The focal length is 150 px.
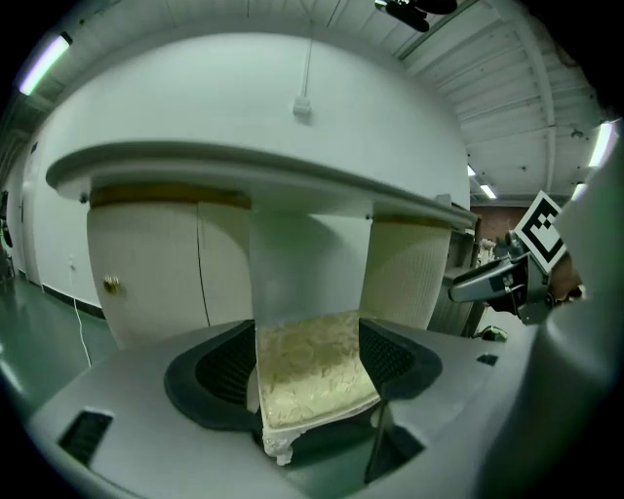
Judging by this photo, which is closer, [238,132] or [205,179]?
[205,179]

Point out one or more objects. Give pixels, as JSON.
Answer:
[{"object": "cushion", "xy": [312, 375]}]

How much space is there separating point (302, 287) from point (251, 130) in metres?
0.857

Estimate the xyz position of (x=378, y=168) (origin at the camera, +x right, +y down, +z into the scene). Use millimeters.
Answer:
(411, -503, 800)

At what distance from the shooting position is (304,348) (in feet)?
0.899

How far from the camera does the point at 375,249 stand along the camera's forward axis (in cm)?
47.3

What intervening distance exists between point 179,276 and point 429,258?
0.564 meters

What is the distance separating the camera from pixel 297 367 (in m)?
0.232

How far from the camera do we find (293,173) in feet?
0.511

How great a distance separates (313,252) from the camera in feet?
2.456

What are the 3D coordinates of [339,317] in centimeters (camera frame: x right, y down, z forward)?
(7.8, 19.3, 39.1)

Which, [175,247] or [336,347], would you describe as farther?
[336,347]

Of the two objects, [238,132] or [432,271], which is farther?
[238,132]

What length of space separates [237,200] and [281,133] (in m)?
0.628

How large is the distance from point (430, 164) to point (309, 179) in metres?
1.404

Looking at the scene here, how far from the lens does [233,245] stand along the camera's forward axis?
257 millimetres

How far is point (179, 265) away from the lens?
0.550 feet

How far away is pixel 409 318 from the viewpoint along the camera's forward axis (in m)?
0.399
